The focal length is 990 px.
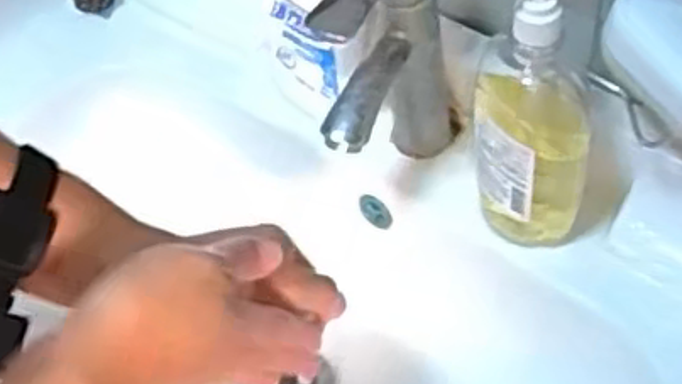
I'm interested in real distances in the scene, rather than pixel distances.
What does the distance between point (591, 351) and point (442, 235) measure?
0.134 metres

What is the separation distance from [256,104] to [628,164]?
0.289 metres

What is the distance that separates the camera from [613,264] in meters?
0.660

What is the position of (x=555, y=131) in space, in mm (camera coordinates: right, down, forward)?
(138, -39, 629)

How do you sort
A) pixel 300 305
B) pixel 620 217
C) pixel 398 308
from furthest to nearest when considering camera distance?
pixel 398 308 > pixel 620 217 > pixel 300 305

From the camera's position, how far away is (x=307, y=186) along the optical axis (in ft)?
2.497

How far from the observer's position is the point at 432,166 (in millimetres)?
711

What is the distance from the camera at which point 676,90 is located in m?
0.517

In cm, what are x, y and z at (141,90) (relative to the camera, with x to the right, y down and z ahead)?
(-16.0, -8.2, 80.7)

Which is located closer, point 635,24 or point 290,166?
point 635,24

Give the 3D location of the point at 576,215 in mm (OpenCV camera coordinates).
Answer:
(160, 16, 663)

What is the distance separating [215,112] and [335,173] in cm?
11.6

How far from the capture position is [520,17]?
0.535 metres

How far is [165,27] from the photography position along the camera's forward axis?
2.717ft

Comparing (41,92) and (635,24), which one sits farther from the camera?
(41,92)

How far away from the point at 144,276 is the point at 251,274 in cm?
7.1

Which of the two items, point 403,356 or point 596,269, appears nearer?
point 596,269

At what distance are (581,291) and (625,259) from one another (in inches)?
1.45

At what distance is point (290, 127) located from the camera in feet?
2.475

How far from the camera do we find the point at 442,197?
2.306 ft

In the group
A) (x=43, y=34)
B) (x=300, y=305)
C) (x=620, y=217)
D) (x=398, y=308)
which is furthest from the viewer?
(x=43, y=34)

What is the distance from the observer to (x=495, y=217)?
0.678 meters

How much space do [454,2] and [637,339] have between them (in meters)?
0.263
